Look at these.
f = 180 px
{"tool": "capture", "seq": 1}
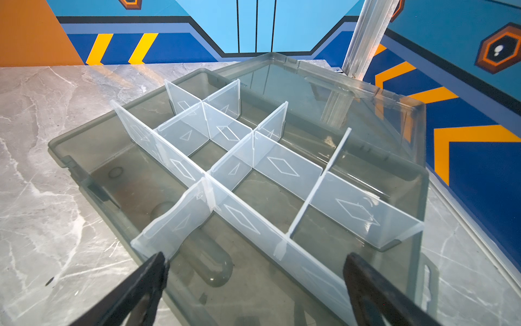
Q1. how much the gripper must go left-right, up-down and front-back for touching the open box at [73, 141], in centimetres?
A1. left: 17.9, up: 1.9, forward: 11.0

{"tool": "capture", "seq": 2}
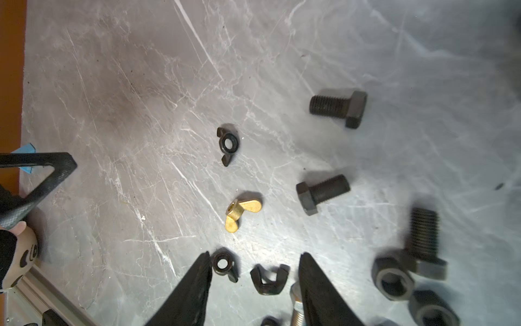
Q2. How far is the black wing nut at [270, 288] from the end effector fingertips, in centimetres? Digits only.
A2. 10.2

